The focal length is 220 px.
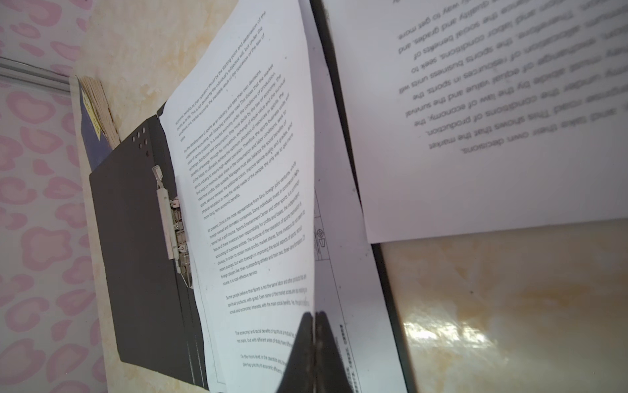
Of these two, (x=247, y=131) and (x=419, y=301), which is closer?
(x=419, y=301)

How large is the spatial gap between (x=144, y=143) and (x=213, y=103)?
0.488ft

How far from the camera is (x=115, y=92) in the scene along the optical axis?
1.174 ft

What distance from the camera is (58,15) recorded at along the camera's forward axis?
43.0cm

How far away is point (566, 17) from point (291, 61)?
0.13 meters

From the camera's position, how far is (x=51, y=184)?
52.1 centimetres

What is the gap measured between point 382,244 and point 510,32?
108mm

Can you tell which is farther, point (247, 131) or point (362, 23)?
point (247, 131)

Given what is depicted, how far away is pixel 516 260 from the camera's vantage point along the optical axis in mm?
99

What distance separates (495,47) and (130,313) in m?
0.49

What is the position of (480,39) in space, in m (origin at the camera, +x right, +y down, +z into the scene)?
(0.075, -0.067, 0.101)

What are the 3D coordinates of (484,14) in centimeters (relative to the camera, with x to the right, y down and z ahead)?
(7.6, -7.6, 10.0)

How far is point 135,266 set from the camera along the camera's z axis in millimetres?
319

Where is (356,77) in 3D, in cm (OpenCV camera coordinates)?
(2.5, -6.6, 13.3)

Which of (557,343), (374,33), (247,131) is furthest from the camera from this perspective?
(247,131)

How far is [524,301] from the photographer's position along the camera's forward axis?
0.10m

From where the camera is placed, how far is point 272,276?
0.17 m

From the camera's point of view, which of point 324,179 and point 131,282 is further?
point 131,282

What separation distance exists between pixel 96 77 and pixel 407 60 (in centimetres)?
55.6

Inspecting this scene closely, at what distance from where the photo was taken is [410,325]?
124 millimetres

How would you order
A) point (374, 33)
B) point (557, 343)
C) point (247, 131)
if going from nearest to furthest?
1. point (557, 343)
2. point (374, 33)
3. point (247, 131)

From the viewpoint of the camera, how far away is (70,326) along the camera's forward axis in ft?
1.63
